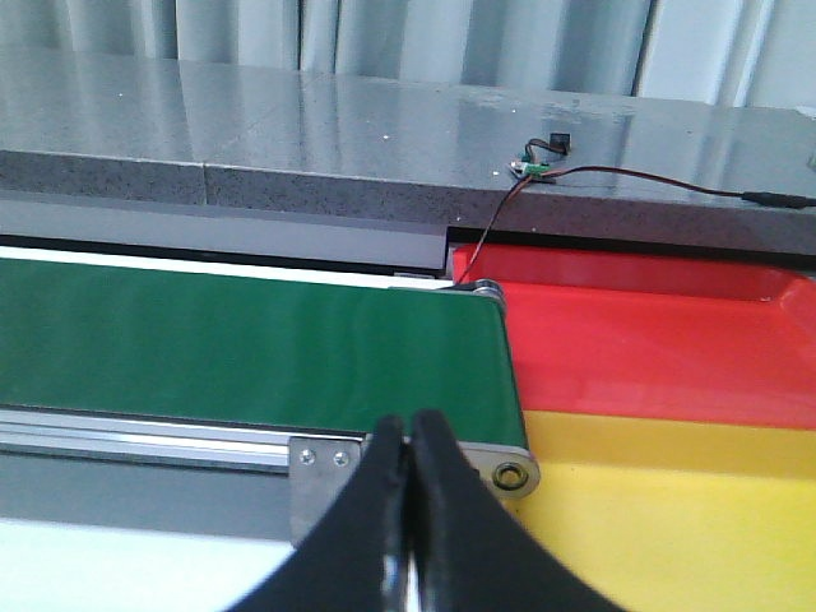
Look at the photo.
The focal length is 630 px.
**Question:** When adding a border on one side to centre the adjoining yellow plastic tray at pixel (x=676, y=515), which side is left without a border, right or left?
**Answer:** left

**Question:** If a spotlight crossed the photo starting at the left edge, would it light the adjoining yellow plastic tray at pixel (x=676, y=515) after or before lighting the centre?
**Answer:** after

